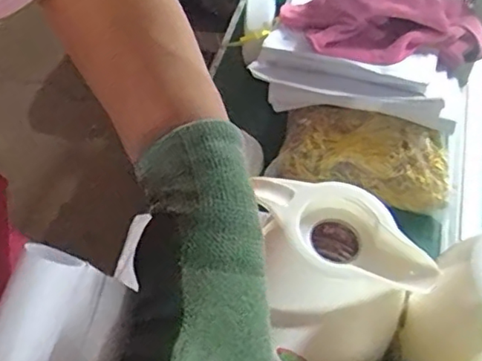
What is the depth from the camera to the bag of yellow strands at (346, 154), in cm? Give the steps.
Opposite edges: (285, 134), (448, 177)
True size across the line of sight: about 19.7 cm
Size in the image = sqrt((448 - 285)^2 + (177 - 134)^2) = 169 px
Focal length: about 580 px
Depth = focal length * true size / size in the image = 580 * 19.7 / 169 = 67.6 cm
